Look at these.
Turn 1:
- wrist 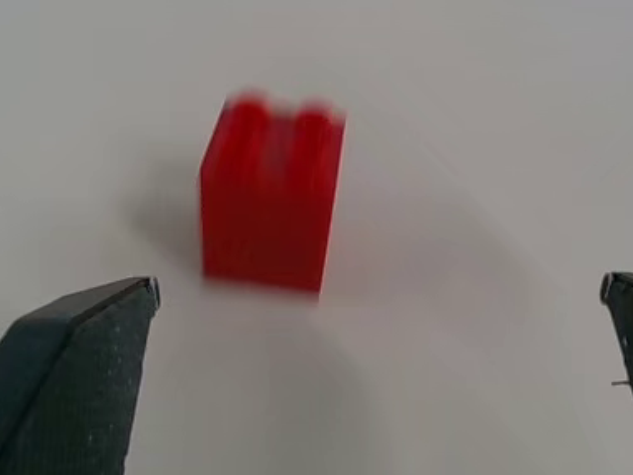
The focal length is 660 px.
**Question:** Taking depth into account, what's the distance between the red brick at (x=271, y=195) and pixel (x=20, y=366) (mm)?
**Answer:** about 87 millimeters

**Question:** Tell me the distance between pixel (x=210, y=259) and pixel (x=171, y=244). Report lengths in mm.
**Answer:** about 21 millimeters

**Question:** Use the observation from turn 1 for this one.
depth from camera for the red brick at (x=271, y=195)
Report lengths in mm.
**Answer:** about 149 millimeters

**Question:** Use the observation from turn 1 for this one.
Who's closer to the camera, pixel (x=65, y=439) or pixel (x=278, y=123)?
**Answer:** pixel (x=65, y=439)

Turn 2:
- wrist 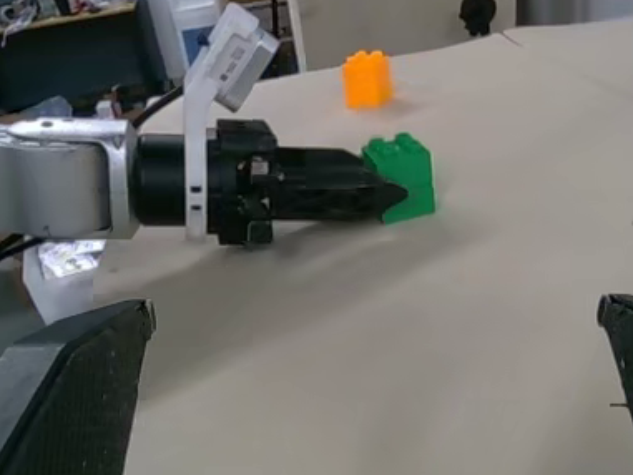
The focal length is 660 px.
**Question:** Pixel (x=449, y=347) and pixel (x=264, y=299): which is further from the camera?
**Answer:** pixel (x=264, y=299)

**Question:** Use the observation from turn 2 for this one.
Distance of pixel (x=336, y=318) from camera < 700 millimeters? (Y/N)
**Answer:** Y

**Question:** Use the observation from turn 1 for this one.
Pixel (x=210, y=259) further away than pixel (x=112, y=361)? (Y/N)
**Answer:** Y

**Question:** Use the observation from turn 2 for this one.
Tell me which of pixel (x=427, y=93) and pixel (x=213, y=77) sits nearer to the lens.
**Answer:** pixel (x=213, y=77)

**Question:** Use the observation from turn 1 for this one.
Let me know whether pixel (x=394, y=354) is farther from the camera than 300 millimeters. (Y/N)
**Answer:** N

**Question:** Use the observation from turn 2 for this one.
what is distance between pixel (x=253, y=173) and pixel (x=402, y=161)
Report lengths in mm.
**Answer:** about 85 millimeters

